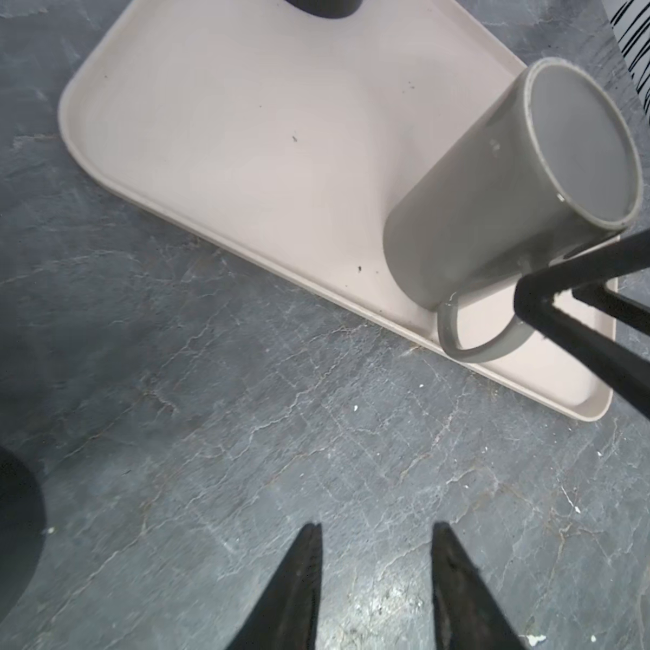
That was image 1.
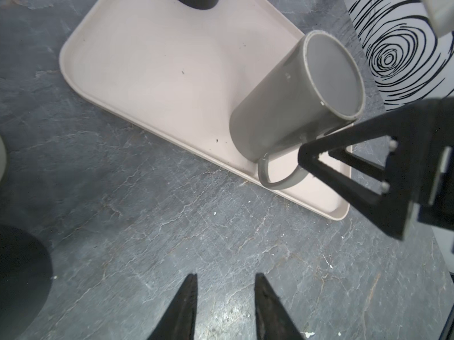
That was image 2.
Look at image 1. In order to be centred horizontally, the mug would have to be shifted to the left.
